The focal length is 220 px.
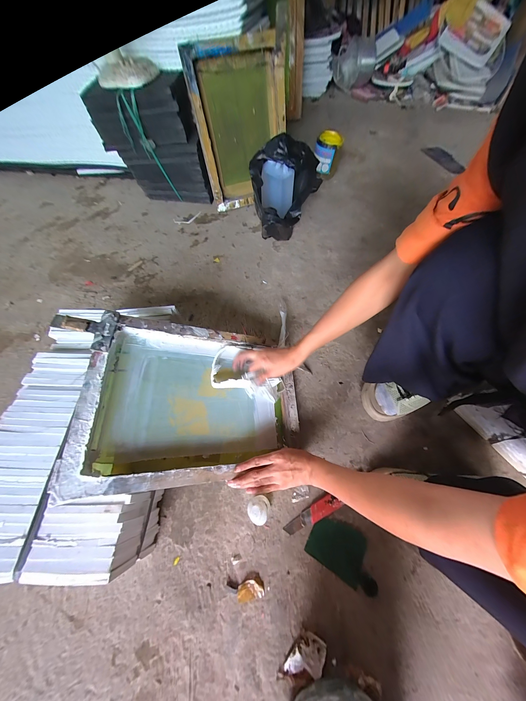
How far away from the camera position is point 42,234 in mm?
879

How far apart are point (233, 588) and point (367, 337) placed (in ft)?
1.98

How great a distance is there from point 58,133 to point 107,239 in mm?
487

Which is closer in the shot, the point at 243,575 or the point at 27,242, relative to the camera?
the point at 243,575

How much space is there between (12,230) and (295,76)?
6.106ft

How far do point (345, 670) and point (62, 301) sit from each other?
42.30 inches

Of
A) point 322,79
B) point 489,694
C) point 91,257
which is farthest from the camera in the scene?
point 322,79

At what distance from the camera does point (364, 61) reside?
1.54 m

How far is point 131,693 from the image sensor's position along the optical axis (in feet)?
1.11

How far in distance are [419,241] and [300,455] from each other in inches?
14.90

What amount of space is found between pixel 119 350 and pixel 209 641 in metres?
0.51

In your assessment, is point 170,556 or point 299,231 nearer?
point 170,556

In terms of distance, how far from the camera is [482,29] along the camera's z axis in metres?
1.45

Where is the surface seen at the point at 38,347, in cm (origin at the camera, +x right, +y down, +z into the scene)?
(-64.1, -0.9, 63.9)

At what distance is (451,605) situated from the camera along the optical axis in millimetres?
369

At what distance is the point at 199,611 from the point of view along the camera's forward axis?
1.251ft

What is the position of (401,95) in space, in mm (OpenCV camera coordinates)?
(977, -1797, 1581)

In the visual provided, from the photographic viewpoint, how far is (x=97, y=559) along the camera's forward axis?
1.016ft

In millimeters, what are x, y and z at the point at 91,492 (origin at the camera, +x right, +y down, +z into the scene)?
(-237, 196, 309)

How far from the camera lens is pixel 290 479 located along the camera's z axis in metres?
0.41

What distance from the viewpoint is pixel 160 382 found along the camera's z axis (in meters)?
0.43

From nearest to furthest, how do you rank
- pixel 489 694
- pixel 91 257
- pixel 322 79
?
pixel 489 694
pixel 91 257
pixel 322 79

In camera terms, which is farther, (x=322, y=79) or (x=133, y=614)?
(x=322, y=79)
